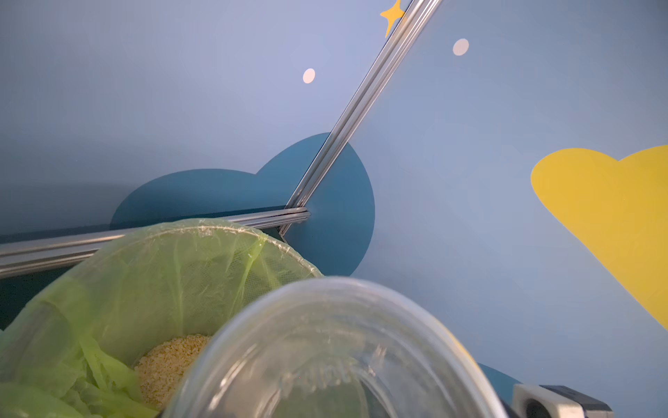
What depth does the camera see the spot at (171, 20) at? Use a full sentence.
Looking through the camera, the spot at (171, 20) is about 24 cm away.
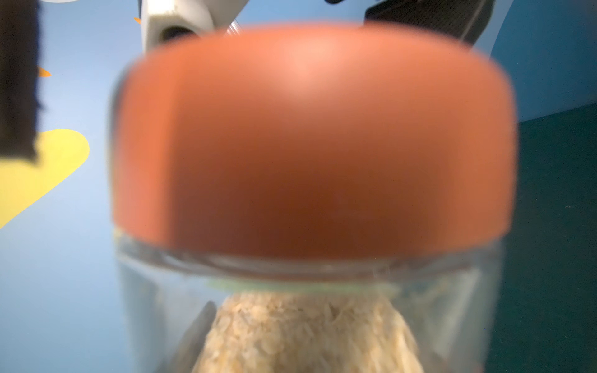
What depth does the camera see the spot at (85, 271) at? Use a full sentence.
Looking through the camera, the spot at (85, 271) is about 37 cm away.
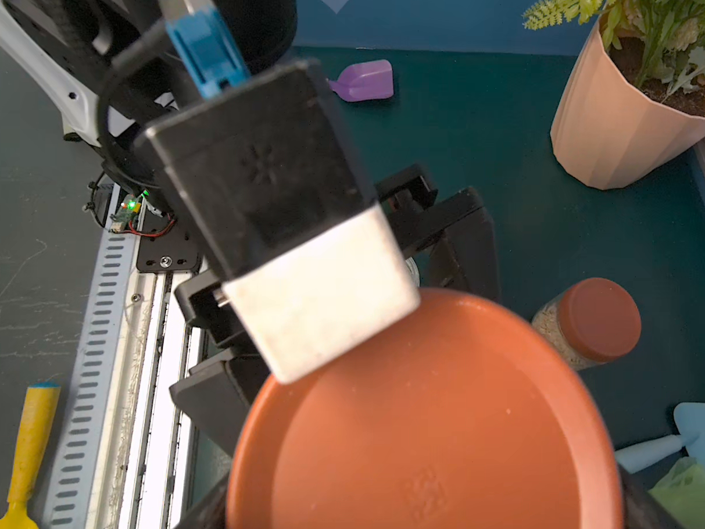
What depth does the camera see the spot at (518, 348) at? Use a full sentence.
Looking through the camera, the spot at (518, 348) is about 8 cm away.
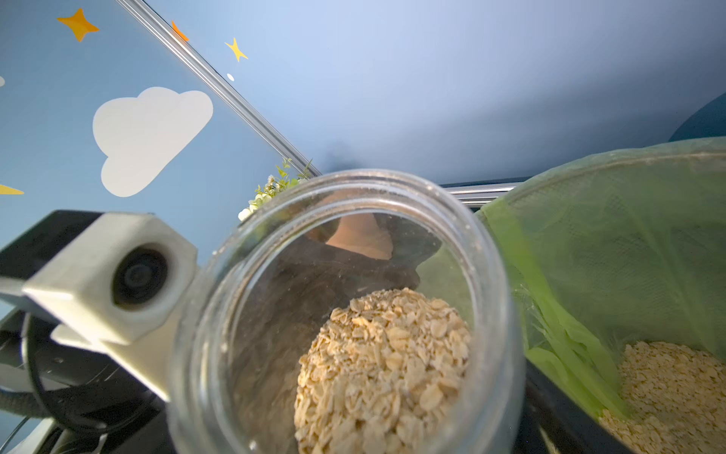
What depth does the camera see the spot at (622, 174) at? Use a full sentence.
Looking through the camera, the spot at (622, 174) is about 17 cm away.
